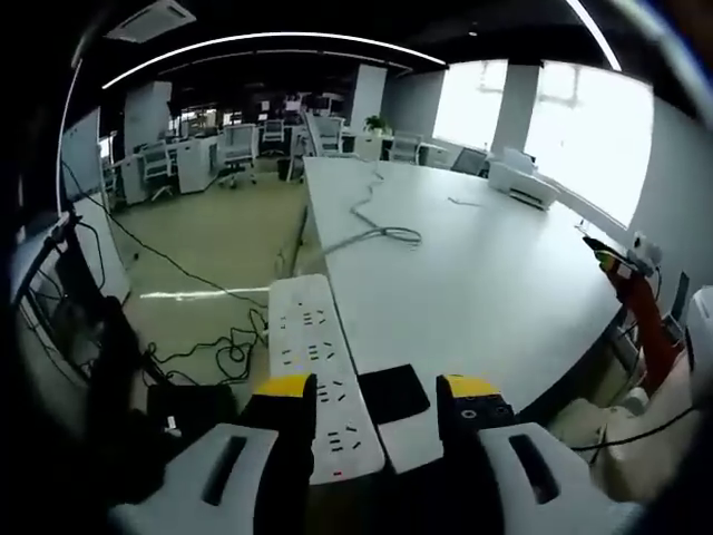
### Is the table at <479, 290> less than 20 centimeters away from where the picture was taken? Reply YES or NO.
NO

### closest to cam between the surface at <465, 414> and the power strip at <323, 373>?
The closer one is the surface at <465, 414>.

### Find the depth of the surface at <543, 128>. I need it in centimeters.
I'd estimate 203.3 centimeters.

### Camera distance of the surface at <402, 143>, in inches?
122.1 inches, roughly.

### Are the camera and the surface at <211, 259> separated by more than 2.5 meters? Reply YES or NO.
NO

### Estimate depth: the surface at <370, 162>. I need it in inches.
Looks like 43.3 inches.

